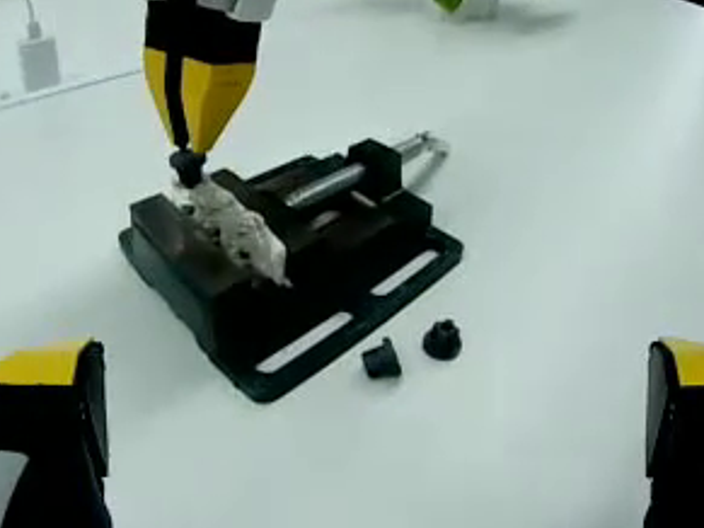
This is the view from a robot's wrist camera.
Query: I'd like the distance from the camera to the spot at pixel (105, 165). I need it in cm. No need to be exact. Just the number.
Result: 34
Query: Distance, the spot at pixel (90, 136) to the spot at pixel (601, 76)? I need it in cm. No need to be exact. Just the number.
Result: 59
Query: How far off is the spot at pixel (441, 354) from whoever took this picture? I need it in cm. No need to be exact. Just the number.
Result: 24
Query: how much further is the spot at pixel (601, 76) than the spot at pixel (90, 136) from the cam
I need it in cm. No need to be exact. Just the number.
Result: 21
